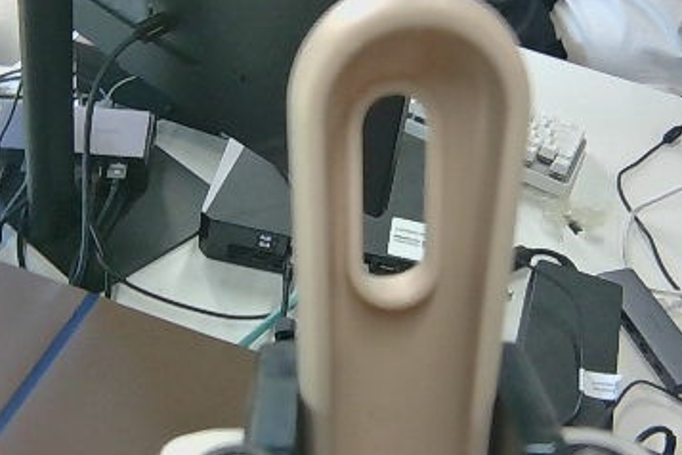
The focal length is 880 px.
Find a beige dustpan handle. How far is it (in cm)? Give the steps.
Position in the image: (400, 348)
Edges: (298, 316), (501, 316)
Apparent size = 501 − 298 = 203 px
Physical size ≈ 3.1 cm
Distance = focal length × physical size / apparent size = 880 × 3.1 / 203 = 13.4 cm
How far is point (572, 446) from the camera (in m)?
0.111
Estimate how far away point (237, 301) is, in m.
0.773
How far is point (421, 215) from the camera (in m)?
0.835
